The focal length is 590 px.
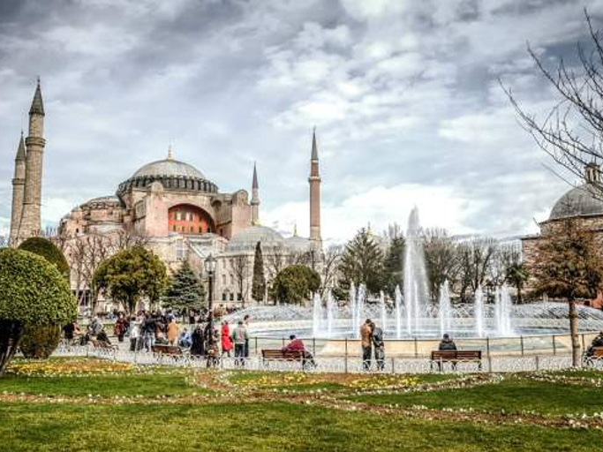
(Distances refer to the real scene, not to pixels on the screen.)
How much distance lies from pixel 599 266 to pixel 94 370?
561 inches

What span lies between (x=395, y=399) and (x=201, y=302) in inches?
1240

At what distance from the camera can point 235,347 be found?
14.1 metres

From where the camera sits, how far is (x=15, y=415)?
24.1ft

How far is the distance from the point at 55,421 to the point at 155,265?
78.3 feet

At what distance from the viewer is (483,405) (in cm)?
766

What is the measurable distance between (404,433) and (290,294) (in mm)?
31164

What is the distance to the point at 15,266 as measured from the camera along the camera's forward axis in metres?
10.7

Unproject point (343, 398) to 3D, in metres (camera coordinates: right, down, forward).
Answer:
(0.60, 2.43, 8.37)

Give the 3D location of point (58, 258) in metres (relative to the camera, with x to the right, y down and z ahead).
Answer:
(-8.34, 1.11, 20.53)

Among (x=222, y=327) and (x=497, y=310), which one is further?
(x=497, y=310)

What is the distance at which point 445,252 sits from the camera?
42639 millimetres

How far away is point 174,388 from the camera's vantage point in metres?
9.54

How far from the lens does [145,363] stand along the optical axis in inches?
540

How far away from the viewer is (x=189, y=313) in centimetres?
3428

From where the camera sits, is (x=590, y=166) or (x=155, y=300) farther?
(x=155, y=300)

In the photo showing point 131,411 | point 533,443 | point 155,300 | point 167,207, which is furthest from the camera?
point 167,207

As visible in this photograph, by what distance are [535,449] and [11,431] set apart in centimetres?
541

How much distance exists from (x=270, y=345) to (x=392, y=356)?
4.98m

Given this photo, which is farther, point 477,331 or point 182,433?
point 477,331

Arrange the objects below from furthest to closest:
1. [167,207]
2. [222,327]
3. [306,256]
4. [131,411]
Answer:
[167,207], [306,256], [222,327], [131,411]

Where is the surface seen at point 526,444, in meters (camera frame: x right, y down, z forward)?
(2.19, 2.12, 5.74)

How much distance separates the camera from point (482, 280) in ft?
145
